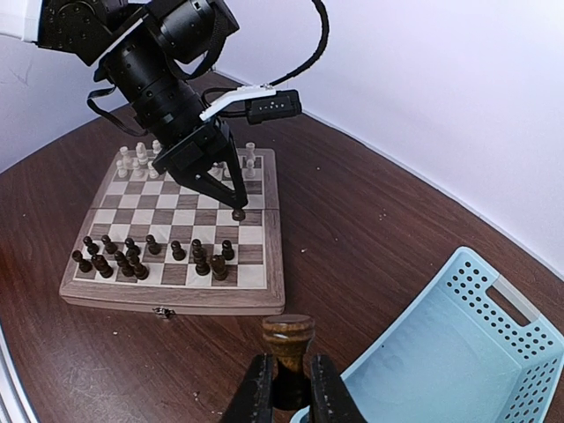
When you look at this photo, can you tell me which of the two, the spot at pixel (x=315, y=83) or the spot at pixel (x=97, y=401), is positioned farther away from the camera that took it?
The spot at pixel (x=315, y=83).
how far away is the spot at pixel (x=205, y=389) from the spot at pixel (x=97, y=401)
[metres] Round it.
0.13m.
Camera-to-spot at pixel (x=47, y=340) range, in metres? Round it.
0.27m.
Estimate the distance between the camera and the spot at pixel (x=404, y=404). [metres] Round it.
0.27m.
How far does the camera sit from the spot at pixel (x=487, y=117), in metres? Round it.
0.42m.
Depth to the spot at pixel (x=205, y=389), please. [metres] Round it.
0.27m.
